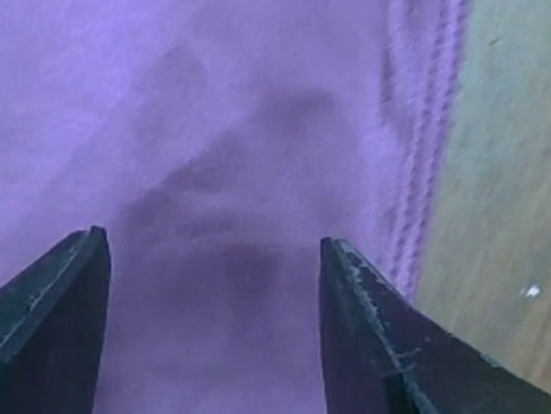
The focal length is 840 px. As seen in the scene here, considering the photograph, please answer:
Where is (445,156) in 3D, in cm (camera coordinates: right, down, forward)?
(3.9, -1.2, 19.4)

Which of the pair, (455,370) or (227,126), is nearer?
(455,370)

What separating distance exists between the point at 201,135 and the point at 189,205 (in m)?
0.016

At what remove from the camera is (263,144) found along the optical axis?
18.6 centimetres

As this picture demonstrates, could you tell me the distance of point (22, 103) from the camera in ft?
0.593

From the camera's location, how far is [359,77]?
185mm

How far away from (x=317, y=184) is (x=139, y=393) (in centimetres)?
6.2

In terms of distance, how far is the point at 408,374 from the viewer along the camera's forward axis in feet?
0.290

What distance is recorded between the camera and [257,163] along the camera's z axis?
0.611 feet

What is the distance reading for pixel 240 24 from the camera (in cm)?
18.1

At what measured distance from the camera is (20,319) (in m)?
0.102

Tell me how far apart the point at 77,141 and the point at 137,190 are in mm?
17

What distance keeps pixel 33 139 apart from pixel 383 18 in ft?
0.269

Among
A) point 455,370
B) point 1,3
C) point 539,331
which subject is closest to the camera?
point 455,370

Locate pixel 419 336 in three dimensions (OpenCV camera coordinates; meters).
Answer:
(0.017, 0.015, 0.101)

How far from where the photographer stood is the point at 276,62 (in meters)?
0.183

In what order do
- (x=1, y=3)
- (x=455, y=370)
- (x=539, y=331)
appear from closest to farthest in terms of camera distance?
(x=455, y=370) < (x=1, y=3) < (x=539, y=331)

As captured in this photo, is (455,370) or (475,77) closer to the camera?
(455,370)

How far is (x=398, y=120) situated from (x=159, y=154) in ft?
0.179

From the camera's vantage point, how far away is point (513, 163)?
0.643 feet

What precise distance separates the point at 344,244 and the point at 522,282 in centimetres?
7.2

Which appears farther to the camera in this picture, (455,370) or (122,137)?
(122,137)

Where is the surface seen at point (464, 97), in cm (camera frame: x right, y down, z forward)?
(4.4, -2.6, 19.2)
